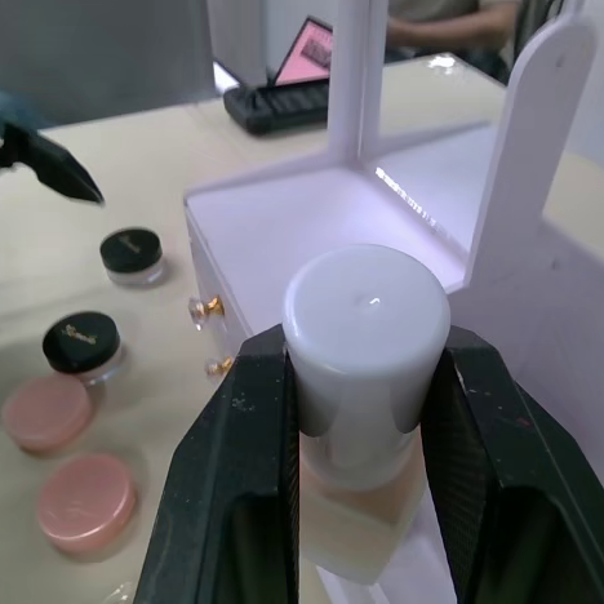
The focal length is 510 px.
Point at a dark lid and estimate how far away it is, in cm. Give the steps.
Location: (81, 340)
Opposite edges: (44, 354), (116, 330)
Size in pixels = √((116 − 44)² + (354 − 330)²) = 76 px
Actual size ≈ 5.1 cm
Depth = focal length × actual size / size in pixels = 510 × 5.1 / 76 = 34.2 cm
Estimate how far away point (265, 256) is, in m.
0.29
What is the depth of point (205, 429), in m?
0.07
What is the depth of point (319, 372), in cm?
7.3
